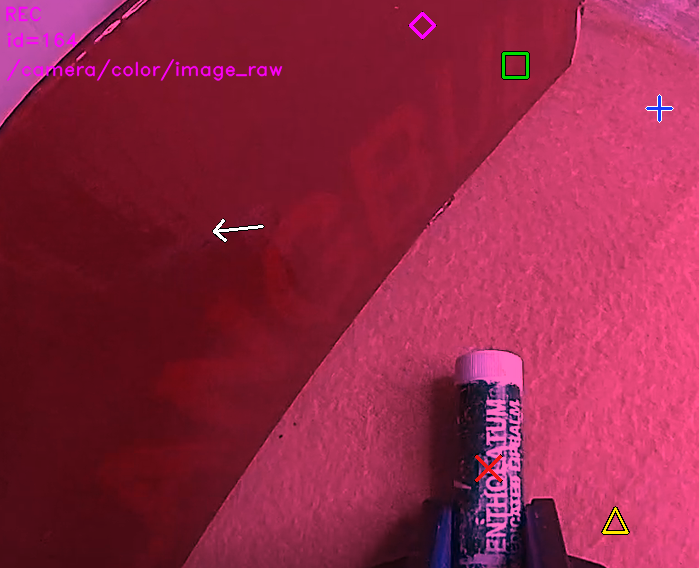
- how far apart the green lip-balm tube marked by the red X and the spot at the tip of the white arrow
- approx. 7 centimeters
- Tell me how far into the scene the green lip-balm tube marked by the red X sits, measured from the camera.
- approx. 11 centimeters
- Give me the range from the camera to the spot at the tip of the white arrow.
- approx. 9 centimeters
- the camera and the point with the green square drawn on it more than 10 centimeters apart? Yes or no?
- yes
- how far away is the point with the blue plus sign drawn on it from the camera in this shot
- approx. 16 centimeters
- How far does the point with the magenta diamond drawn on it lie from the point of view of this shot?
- approx. 10 centimeters
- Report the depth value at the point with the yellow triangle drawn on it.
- approx. 11 centimeters
